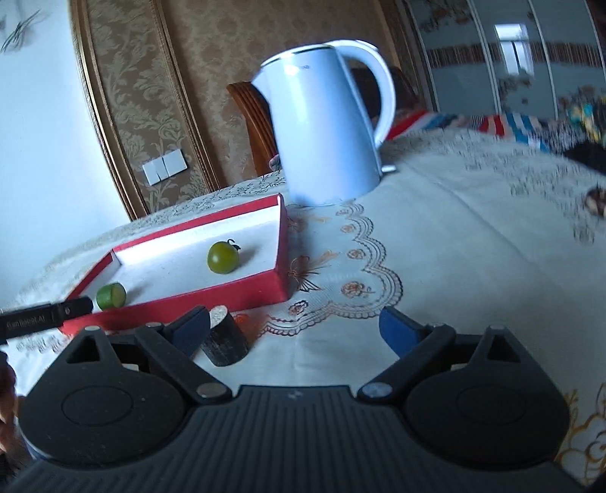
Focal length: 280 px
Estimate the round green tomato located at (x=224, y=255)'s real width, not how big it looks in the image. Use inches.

1.3

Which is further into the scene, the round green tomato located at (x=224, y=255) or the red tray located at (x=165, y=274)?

red tray

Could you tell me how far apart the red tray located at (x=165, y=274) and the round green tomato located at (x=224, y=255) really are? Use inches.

4.6

